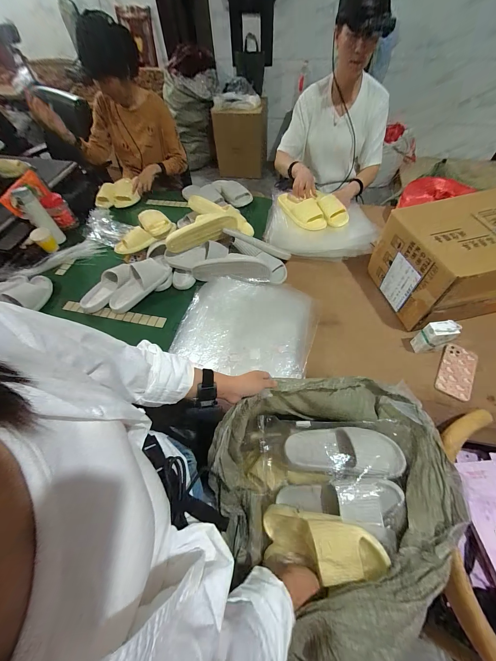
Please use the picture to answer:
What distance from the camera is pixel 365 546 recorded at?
0.451m

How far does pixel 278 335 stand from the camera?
0.747 m

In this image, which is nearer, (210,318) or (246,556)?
(246,556)

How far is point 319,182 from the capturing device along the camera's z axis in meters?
1.215

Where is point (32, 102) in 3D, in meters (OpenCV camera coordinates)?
(-0.777, -0.823, 0.900)

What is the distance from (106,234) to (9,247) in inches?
13.06

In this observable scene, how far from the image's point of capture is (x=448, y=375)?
0.672 meters

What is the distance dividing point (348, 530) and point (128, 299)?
85.1 cm

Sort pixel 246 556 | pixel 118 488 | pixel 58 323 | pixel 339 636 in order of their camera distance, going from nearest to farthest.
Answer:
pixel 118 488, pixel 58 323, pixel 339 636, pixel 246 556

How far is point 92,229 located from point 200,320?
0.664 m

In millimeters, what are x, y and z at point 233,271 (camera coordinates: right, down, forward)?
(-47, -195, 830)

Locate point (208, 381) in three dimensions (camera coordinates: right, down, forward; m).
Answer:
(-0.074, 0.096, 0.470)

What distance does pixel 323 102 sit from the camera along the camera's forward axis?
1.021m

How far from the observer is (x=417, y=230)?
2.146 feet

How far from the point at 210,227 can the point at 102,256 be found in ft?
1.579

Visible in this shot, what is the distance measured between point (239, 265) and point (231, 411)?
481 millimetres

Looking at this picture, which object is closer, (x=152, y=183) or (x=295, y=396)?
(x=295, y=396)

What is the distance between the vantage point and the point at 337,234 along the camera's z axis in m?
0.942

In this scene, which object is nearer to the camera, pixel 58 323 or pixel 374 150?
pixel 58 323

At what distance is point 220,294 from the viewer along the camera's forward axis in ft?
2.712

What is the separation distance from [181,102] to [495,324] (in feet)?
7.747

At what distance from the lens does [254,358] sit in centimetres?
71.9

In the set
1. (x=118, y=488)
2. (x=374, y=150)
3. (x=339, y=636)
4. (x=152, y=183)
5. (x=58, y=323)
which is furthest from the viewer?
(x=152, y=183)
